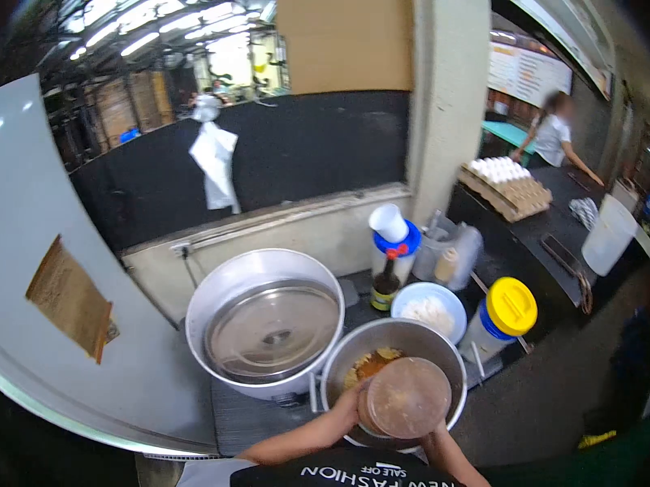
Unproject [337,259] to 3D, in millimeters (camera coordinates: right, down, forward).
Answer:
(47, 58, 910)

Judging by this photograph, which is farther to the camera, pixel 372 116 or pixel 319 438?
pixel 372 116

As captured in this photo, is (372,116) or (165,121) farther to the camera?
(372,116)

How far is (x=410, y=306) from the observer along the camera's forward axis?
806mm

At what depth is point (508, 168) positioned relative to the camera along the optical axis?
73.1cm

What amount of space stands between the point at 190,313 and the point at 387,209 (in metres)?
0.675

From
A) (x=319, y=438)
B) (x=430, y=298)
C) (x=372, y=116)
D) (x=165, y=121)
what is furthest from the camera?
(x=430, y=298)

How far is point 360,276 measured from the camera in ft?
3.047

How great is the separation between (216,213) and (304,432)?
0.617m

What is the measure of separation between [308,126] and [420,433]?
815 mm

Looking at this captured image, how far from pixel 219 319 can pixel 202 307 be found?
69mm

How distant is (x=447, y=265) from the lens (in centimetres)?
77.6

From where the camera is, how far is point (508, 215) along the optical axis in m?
0.649

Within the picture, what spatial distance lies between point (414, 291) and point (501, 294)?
314 millimetres

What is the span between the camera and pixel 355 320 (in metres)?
0.874

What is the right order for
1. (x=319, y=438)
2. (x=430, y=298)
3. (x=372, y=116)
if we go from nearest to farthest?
(x=319, y=438)
(x=372, y=116)
(x=430, y=298)

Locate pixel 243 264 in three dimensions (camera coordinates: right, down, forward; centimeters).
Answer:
(-25.3, 6.5, 74.2)

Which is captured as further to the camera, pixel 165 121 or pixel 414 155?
pixel 414 155

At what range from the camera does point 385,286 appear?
0.767m

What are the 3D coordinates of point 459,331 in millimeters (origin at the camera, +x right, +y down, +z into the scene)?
(443, 285, 695)

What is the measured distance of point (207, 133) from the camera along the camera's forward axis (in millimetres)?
553

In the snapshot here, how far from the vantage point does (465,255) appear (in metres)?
0.759

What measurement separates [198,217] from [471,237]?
87.1 centimetres
